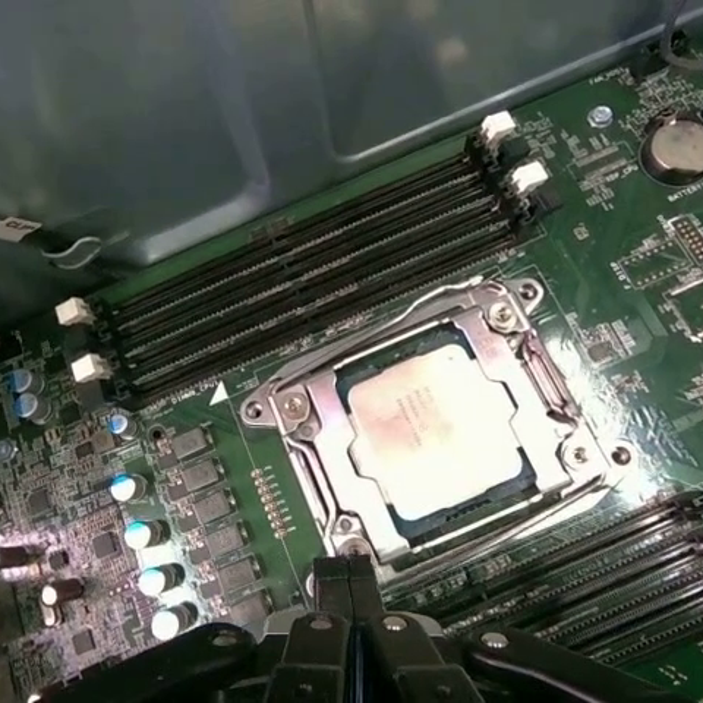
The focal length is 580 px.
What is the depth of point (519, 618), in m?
0.157
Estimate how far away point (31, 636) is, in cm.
17.3
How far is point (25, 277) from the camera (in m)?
0.182
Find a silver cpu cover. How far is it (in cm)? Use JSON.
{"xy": [440, 425], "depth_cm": 16.9}
